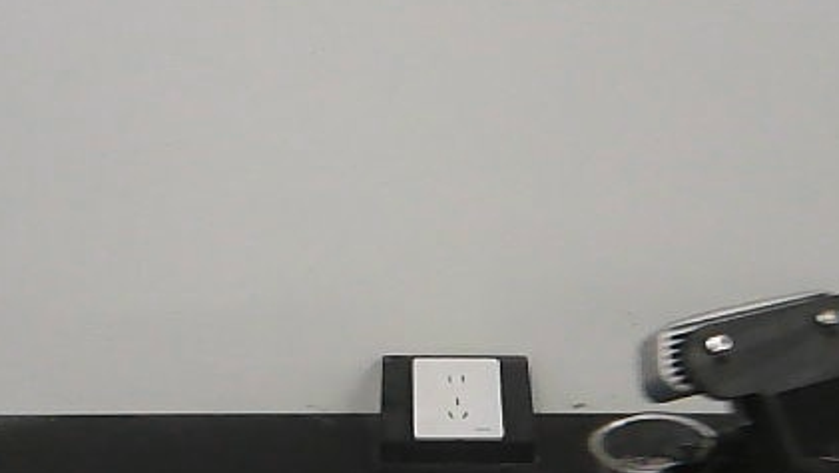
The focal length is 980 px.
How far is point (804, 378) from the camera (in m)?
0.32
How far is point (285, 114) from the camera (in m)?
0.88
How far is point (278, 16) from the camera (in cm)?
84.1
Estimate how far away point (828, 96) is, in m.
0.89
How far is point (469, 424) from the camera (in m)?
0.93
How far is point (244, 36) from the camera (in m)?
0.85
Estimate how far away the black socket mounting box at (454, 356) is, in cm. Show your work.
Real span: about 14.5 cm
Edge pixels: (381, 358), (527, 354)
Span in pixels = sqrt((527 - 381)^2 + (358 - 354)^2) = 146 px
Depth = focal length * real span / span in pixels = 980 * 14.5 / 146 = 97.3 cm
